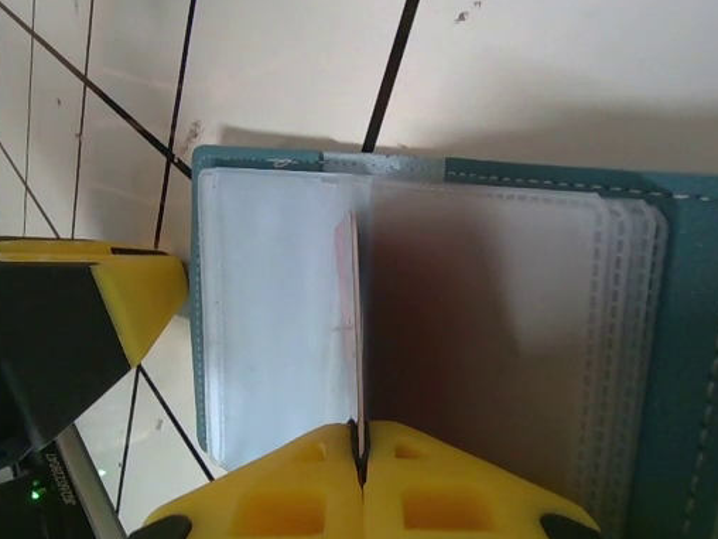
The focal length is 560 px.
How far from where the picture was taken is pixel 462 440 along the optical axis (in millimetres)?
105

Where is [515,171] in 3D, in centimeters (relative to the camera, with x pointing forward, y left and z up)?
(10.1, -2.8, 1.8)

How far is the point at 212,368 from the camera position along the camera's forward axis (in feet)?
0.492

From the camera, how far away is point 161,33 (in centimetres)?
20.4

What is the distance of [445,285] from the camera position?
4.10 inches

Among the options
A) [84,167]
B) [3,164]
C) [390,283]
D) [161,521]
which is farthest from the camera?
[3,164]

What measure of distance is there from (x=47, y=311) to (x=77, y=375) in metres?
0.022

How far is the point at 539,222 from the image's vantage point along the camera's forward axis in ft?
0.296

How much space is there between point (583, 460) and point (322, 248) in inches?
2.57

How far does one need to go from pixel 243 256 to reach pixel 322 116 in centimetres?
4.1

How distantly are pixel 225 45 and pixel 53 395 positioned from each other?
0.119 m

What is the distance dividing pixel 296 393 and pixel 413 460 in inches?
2.31

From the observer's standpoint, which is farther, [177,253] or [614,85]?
[177,253]

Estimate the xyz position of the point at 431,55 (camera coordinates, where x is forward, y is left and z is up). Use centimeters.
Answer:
(11.6, -1.5, 4.5)

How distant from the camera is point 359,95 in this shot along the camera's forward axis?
13.2 centimetres

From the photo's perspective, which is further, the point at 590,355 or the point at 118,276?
the point at 118,276

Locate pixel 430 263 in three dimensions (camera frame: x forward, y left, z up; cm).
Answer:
(10.6, -1.3, 0.1)

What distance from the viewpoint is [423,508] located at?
7.1 centimetres

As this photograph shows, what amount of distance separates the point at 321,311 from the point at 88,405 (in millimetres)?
95

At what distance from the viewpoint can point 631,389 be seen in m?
0.084

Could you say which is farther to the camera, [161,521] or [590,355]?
[590,355]

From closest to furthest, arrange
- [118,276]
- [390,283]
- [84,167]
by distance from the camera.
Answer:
[390,283] → [118,276] → [84,167]

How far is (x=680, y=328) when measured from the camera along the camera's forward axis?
0.080 meters
